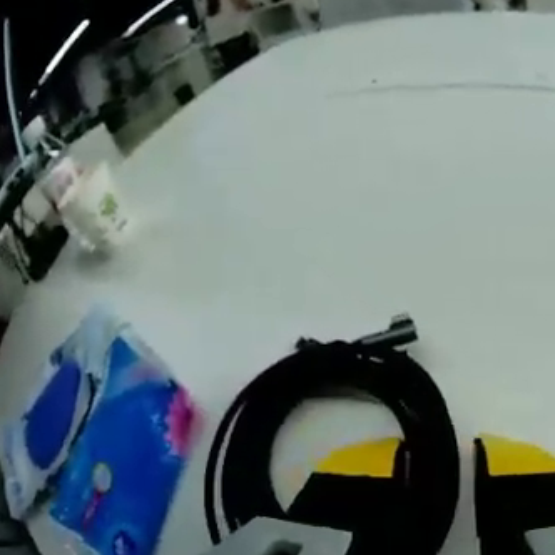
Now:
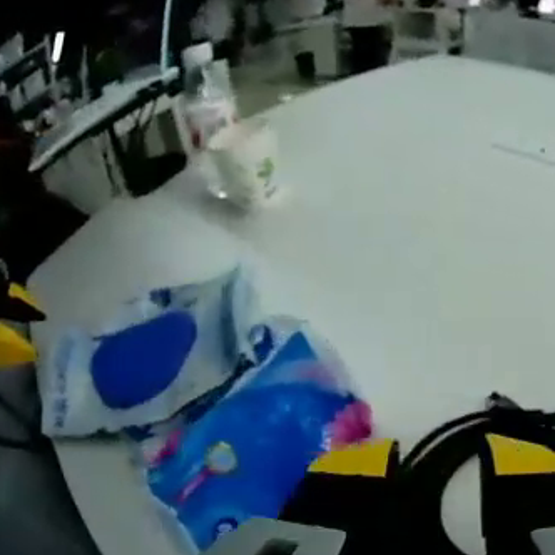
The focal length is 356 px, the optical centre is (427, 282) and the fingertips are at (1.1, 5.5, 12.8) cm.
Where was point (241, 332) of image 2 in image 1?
[98, 357]
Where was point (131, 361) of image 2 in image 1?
[45, 422]
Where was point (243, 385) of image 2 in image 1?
[96, 404]
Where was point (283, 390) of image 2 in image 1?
[128, 398]
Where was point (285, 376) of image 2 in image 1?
[125, 384]
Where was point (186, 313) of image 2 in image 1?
[71, 361]
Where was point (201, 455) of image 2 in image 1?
[88, 480]
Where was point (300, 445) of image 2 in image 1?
[151, 444]
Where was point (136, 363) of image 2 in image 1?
[48, 422]
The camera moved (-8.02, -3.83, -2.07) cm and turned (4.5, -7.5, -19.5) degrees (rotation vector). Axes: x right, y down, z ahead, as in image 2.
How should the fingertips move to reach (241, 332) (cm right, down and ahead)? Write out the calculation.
Match in image 1: (98, 357)
Lens distortion: too large to triangulate
Depth ≈ 18.5 cm
Right of the camera ≈ -10.7 cm
Down from the camera ≈ 2.9 cm
Offset = (right, down, depth) - fingertips = (-10.7, 2.9, 18.5) - (1.1, 5.5, 12.8) = (-11.8, -2.6, 5.7) cm
Between the fingers? no
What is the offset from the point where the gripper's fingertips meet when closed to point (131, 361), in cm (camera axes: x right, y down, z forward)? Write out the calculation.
Match in image 1: (45, 422)
Lens distortion: too large to triangulate
Depth ≈ 18.3 cm
Right of the camera ≈ -21.0 cm
Down from the camera ≈ 5.7 cm
Offset = (right, down, depth) - fingertips = (-21.0, 5.7, 18.3) - (1.1, 5.5, 12.8) = (-22.1, 0.2, 5.5) cm
Between the fingers? no
